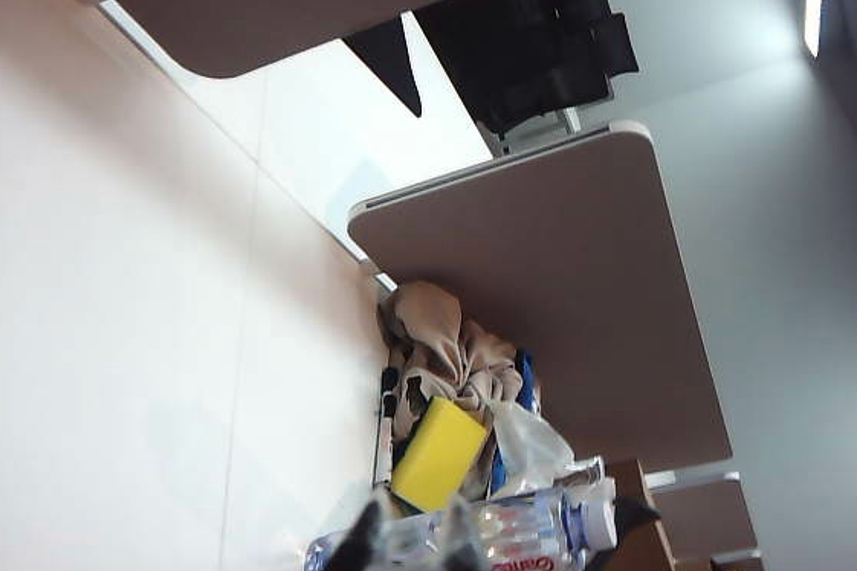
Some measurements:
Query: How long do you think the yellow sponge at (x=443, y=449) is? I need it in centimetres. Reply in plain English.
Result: Maybe 10.2 cm.
